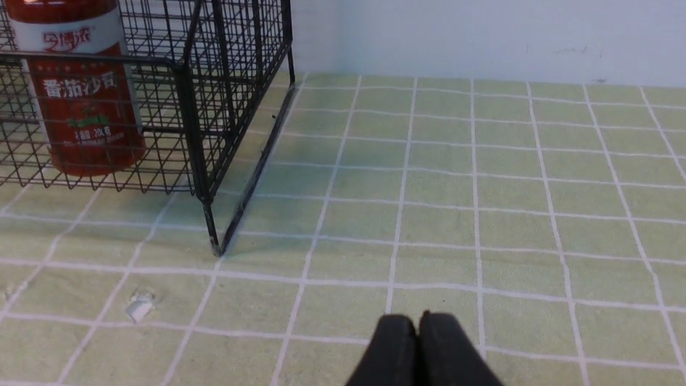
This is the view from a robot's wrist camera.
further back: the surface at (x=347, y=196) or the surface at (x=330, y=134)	The surface at (x=330, y=134)
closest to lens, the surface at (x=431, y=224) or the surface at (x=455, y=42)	The surface at (x=431, y=224)
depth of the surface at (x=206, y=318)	358 mm
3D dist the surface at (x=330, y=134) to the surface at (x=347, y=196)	88 mm
